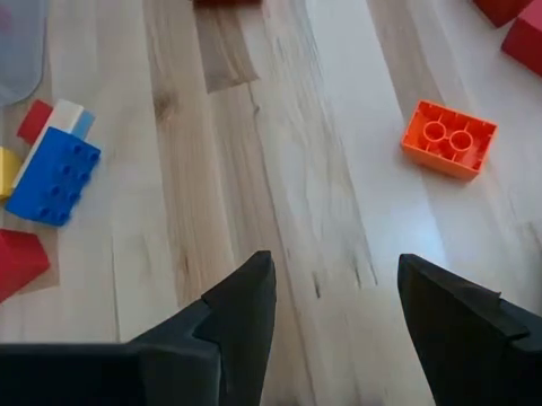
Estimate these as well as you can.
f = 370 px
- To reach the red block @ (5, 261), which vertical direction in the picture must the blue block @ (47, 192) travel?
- down
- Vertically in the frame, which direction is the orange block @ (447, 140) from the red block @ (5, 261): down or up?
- up
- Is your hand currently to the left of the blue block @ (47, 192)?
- no
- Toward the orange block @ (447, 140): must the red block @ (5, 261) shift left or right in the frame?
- right
